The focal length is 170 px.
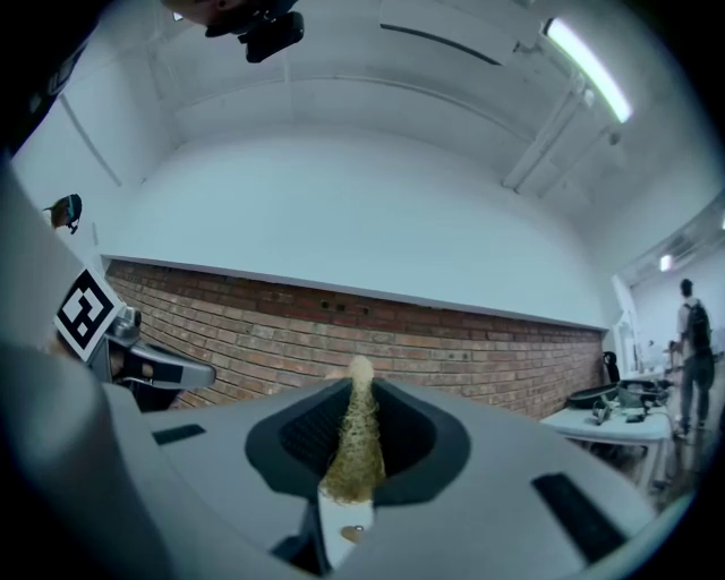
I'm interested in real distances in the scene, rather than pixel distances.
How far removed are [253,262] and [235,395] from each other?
1.972 feet

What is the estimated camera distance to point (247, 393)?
59.8 centimetres

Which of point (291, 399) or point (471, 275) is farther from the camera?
point (471, 275)

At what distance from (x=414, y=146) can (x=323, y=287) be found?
154.1 cm

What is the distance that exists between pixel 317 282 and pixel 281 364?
1.270 ft

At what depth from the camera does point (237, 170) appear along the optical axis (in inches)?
35.69

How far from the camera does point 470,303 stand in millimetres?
732

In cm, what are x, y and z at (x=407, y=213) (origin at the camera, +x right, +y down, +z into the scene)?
(24.4, -44.3, 88.5)

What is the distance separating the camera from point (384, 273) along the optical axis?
729 mm

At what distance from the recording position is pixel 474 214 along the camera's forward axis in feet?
3.229

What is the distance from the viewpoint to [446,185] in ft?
3.494

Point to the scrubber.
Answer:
(356, 448)

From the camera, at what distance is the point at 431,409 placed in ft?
0.209

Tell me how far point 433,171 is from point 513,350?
54.14 inches

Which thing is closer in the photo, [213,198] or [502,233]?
[213,198]

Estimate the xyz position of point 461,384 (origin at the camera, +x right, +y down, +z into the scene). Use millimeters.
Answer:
(486, 451, 722)

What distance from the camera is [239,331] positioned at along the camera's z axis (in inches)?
27.17

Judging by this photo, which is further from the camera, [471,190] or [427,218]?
[471,190]
